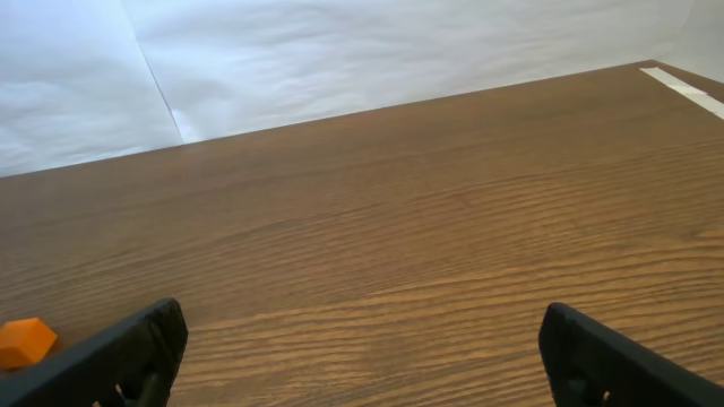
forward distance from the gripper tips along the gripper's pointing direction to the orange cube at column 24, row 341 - 12.7cm
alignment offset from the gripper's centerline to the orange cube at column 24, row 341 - Left 26.8cm / down 15.7cm
